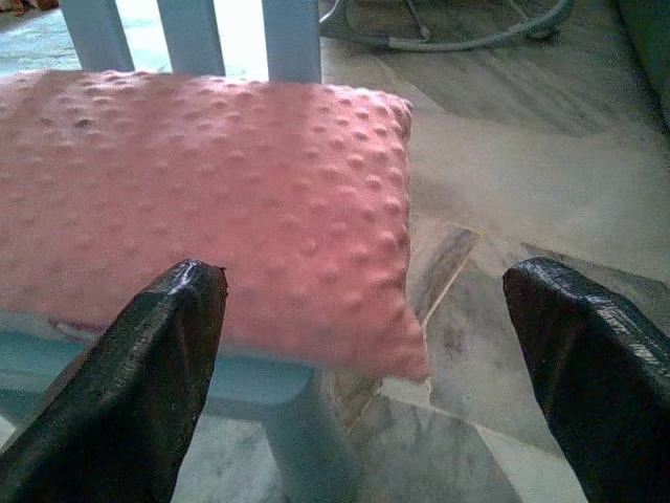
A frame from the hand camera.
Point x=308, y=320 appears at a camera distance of 0.218 meters.
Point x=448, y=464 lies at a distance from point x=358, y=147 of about 0.420 meters.
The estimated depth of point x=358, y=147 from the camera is 0.285 meters.
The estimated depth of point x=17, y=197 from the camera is 0.260 meters.
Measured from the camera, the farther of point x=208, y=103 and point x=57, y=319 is point x=208, y=103.
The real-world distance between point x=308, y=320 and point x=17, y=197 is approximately 0.199 meters.
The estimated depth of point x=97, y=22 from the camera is 0.380 meters.
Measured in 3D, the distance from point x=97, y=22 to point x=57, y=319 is 0.288 meters.
